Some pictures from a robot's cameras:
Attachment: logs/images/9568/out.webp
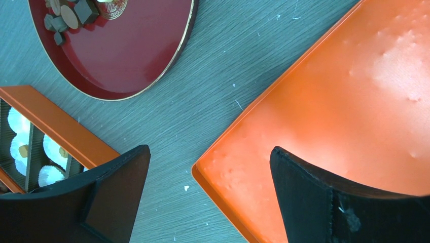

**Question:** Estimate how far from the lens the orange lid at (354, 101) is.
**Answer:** The distance from the camera to the orange lid at (354, 101) is 21.8 cm.

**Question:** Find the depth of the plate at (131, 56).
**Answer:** From the viewpoint of this photo, the plate at (131, 56) is 31.5 cm away.

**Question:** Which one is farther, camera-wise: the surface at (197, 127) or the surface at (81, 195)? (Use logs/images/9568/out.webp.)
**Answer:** When the surface at (197, 127) and the surface at (81, 195) are compared by camera distance, the farther is the surface at (197, 127).

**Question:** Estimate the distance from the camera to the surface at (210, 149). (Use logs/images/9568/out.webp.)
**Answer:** The depth of the surface at (210, 149) is 29.8 cm.

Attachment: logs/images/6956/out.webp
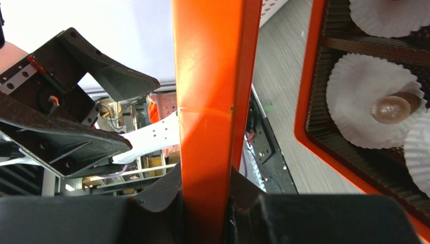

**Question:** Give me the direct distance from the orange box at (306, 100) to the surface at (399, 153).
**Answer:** The direct distance between the orange box at (306, 100) and the surface at (399, 153) works out to 9.5 cm.

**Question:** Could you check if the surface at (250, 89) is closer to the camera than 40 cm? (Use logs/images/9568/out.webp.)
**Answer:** Yes.

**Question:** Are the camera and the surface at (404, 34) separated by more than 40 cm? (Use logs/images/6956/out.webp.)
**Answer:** No.

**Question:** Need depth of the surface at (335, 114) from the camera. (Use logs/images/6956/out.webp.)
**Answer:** The depth of the surface at (335, 114) is 26.4 cm.

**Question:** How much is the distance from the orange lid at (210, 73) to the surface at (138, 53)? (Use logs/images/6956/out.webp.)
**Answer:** The distance of the orange lid at (210, 73) from the surface at (138, 53) is about 68.5 cm.

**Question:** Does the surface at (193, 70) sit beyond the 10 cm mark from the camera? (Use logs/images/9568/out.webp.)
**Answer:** Yes.

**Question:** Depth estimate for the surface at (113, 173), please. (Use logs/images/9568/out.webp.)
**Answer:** The z-distance from the camera to the surface at (113, 173) is 9.5 cm.

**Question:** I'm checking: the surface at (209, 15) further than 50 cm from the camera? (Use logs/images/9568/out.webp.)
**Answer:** No.

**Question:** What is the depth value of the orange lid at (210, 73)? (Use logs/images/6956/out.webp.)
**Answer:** Relative to the camera, the orange lid at (210, 73) sits at a depth of 5.5 cm.

